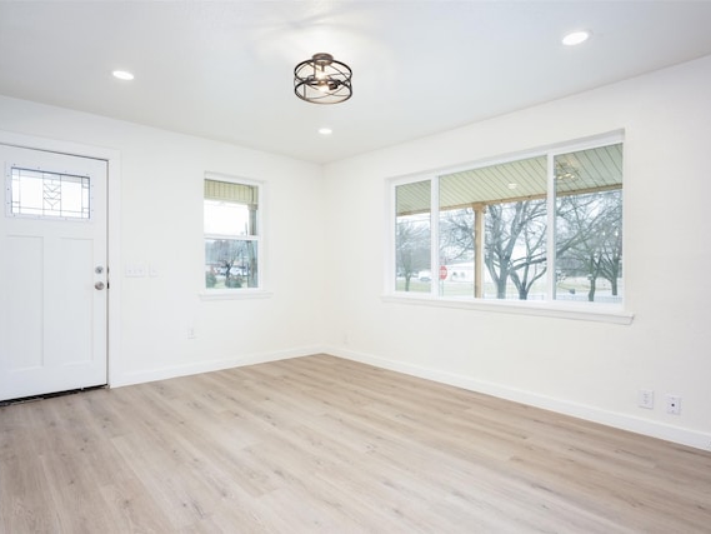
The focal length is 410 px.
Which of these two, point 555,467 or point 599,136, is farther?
point 599,136

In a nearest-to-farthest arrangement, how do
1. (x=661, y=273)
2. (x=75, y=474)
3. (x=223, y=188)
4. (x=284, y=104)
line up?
1. (x=75, y=474)
2. (x=661, y=273)
3. (x=284, y=104)
4. (x=223, y=188)

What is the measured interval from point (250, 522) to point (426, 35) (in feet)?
9.39

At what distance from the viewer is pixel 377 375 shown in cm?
456

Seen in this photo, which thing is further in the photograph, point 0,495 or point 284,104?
point 284,104

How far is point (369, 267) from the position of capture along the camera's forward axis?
516cm

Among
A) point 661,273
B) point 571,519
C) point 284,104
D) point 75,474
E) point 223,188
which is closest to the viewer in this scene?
point 571,519

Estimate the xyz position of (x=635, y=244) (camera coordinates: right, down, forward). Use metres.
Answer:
(2.07, -0.17, 3.06)

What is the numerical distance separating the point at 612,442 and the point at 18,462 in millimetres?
3844

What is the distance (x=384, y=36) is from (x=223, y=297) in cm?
335

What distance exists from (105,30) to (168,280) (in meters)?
2.51

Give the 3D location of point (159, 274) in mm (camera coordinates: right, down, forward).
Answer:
(-2067, 79, 4338)

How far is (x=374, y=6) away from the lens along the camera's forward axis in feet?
7.47

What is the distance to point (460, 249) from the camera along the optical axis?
4.35 meters

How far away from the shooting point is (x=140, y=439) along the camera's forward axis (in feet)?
9.33

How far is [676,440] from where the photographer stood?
2833mm

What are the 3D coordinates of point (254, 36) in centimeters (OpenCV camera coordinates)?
(-63, -143, 256)

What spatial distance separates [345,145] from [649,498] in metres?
4.13

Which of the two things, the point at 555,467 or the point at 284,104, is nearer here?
the point at 555,467

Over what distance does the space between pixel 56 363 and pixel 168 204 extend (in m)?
1.83

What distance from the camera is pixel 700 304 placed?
279 cm

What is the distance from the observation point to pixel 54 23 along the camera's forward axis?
95.9 inches

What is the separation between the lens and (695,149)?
9.25 feet
